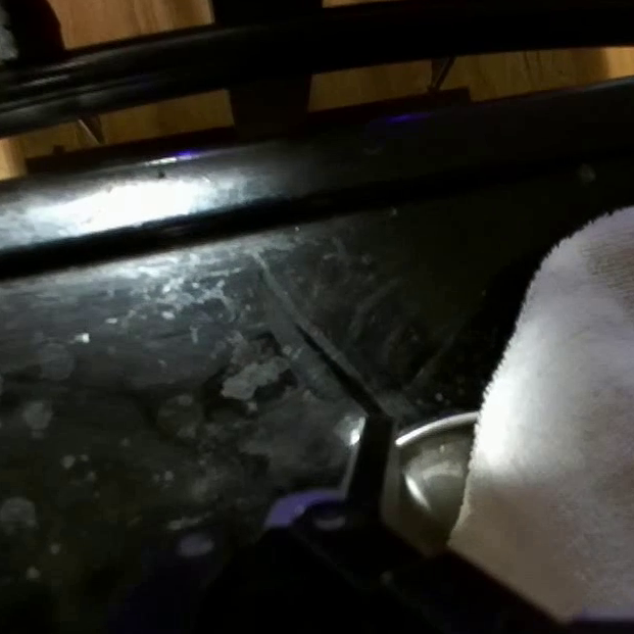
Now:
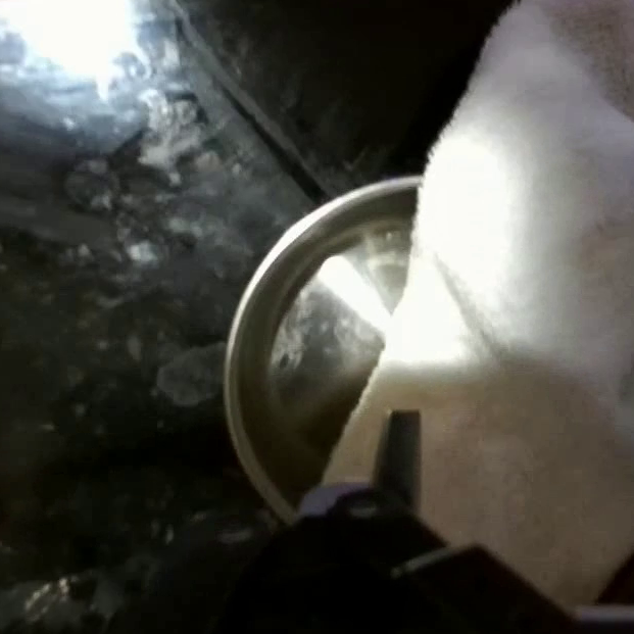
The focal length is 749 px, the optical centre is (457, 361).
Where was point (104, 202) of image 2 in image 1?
[189, 431]
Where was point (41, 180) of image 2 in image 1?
[136, 414]
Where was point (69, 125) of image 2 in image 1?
[163, 365]
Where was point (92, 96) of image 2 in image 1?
[185, 339]
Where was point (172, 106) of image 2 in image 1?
[251, 344]
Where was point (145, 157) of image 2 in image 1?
[227, 389]
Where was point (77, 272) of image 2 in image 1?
[161, 494]
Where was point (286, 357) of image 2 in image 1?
hidden
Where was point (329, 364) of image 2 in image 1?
hidden
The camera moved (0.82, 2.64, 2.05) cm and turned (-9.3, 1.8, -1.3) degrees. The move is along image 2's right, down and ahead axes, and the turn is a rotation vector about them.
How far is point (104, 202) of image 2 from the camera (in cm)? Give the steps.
In image 1: (189, 431)
Lens distortion: small
With the camera's turn undone = (189, 431) rotated by (9.3, -1.8, 1.3) degrees = (162, 303)
Parallax in y = 303 - 202 = 101 px
Pixels from centre = 303 - 361 = -58 px
Depth = (focal length × move down - pixels from centre × move ahead) / parallax = (749 × 2.64 - (-58) × 2.05) / 101 = (1977.36 - (-118.9)) / 101 = 2096.26 / 101 = 20.8 cm
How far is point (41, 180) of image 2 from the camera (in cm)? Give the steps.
In image 1: (136, 414)
Lens distortion: small
With the camera's turn undone = (136, 414) rotated by (9.3, -1.8, 1.3) degrees = (107, 284)
Parallax in y = 284 - 180 = 104 px
Pixels from centre = 284 - 361 = -77 px
Depth = (focal length × move down - pixels from centre × move ahead) / parallax = (749 × 2.64 - (-77) × 2.05) / 104 = (1977.36 - (-157.85)) / 104 = 2135.21 / 104 = 20.5 cm
